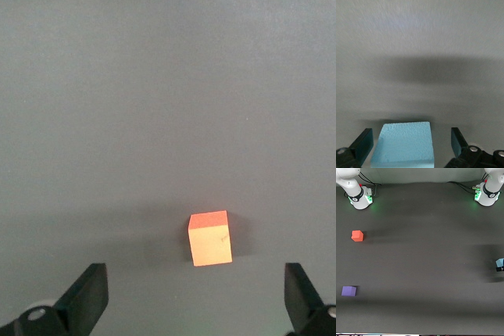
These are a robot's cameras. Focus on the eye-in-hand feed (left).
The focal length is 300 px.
Let's figure out how wide the orange block at x=211, y=238 is.
(A) 1.3 in (B) 2.4 in
(B) 2.4 in

Find the distance between the orange block at x=211, y=238 and the camera.
(A) 18.2 in (B) 5.7 in (C) 10.2 in
(A) 18.2 in

